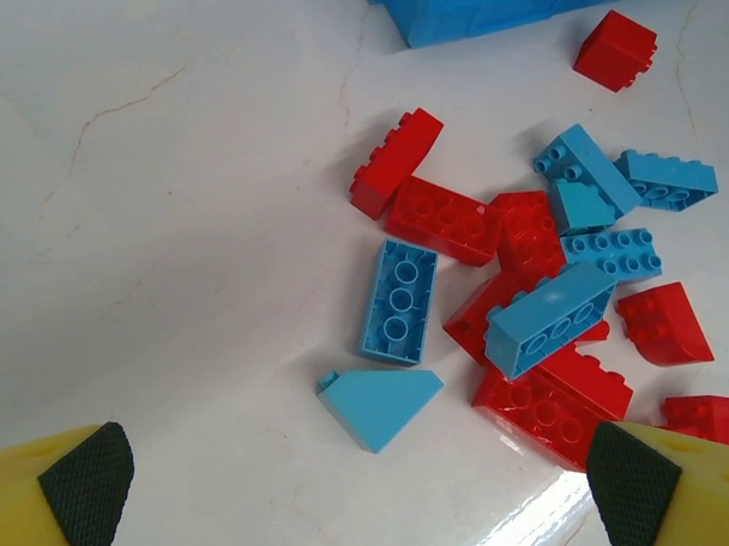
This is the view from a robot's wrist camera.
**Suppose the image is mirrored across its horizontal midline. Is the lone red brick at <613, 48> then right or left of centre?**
right

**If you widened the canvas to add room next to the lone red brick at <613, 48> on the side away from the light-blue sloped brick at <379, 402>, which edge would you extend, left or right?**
right

